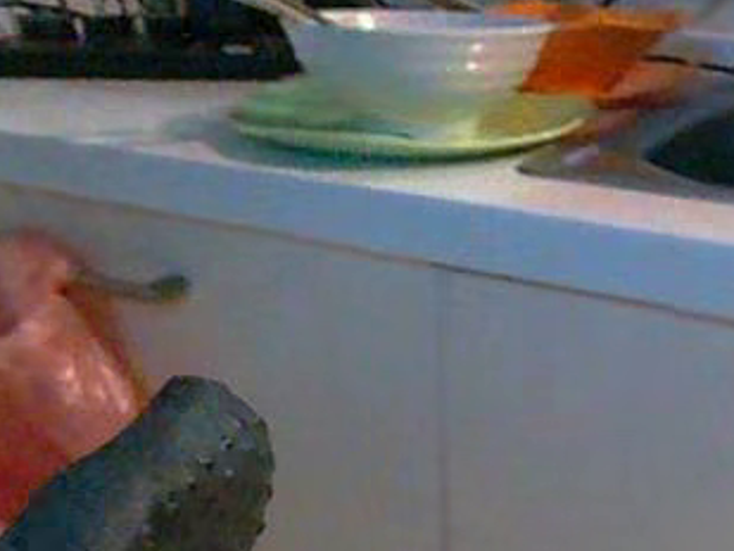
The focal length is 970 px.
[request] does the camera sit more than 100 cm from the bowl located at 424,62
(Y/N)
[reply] N
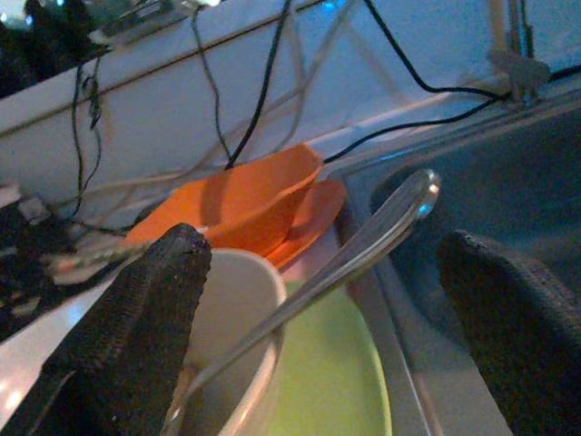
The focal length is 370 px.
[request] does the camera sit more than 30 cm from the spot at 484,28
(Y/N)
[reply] Y
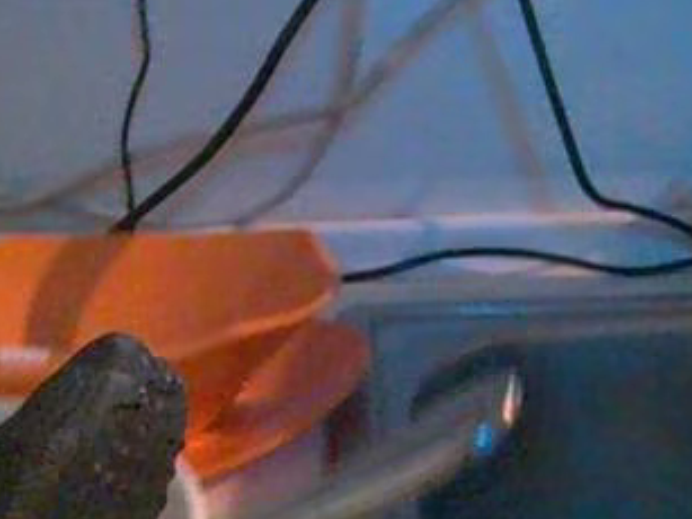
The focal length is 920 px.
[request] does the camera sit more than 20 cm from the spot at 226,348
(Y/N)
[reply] Y
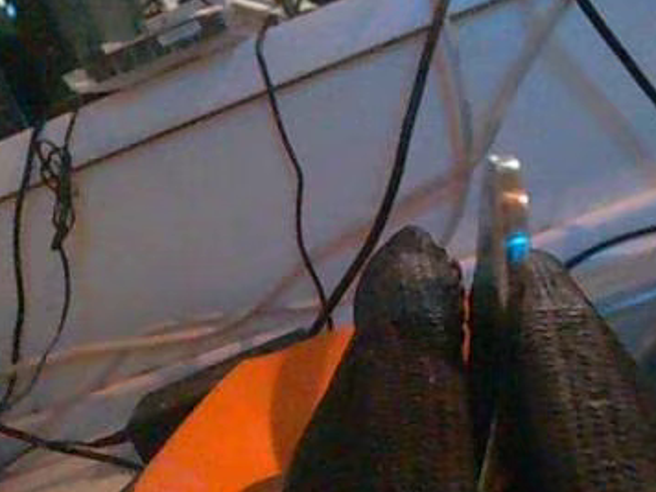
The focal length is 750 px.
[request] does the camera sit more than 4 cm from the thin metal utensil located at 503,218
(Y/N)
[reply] Y
